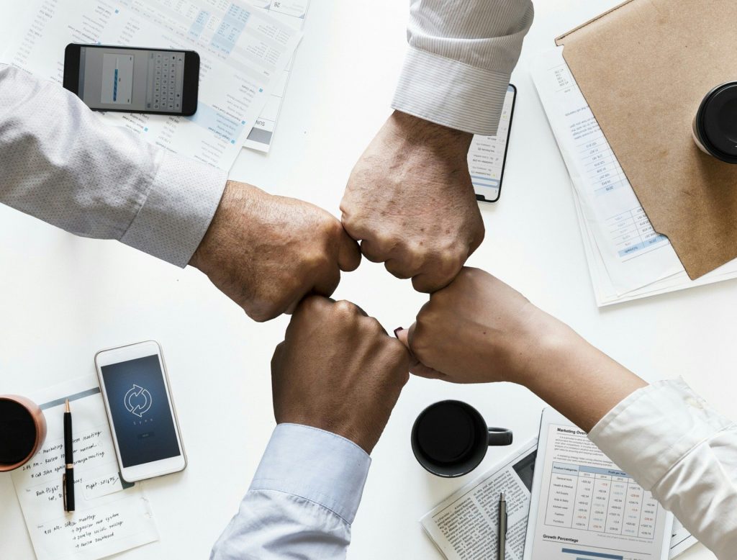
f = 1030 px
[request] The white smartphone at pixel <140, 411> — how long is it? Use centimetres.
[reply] My estimate is 14.1 cm.
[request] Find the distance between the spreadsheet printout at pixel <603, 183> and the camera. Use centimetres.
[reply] It's about 111.5 cm away.
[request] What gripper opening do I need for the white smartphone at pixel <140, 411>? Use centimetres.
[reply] It's about 7.1 cm across.
